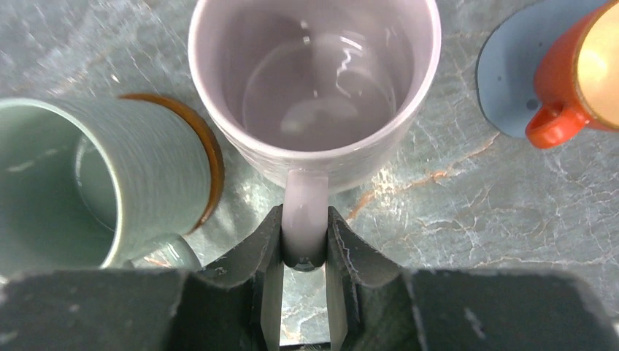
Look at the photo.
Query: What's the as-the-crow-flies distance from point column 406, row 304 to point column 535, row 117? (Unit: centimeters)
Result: 18.0 cm.
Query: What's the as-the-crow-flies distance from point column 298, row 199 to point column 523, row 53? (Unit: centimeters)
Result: 17.8 cm.
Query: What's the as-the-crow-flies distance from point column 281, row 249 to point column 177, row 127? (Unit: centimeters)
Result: 11.8 cm.
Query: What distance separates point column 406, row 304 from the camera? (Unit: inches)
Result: 1.6 in.
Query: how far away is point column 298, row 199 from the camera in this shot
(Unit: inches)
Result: 4.5 in.
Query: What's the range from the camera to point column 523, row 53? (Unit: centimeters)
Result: 19.2 cm.
